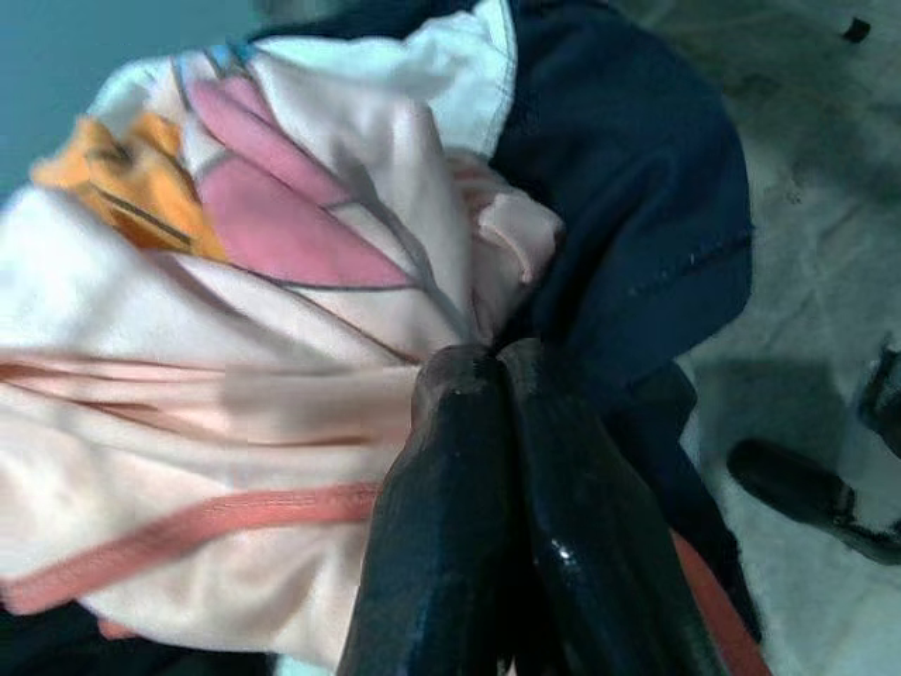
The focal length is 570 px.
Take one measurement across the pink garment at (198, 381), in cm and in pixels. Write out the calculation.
True size: about 14.8 cm
Edges: (83, 602), (355, 84)
Apparent size = sqrt((355 - 83)^2 + (602 - 84)^2) = 585 px
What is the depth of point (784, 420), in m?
0.665
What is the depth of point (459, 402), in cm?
7.3
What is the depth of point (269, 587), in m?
0.121
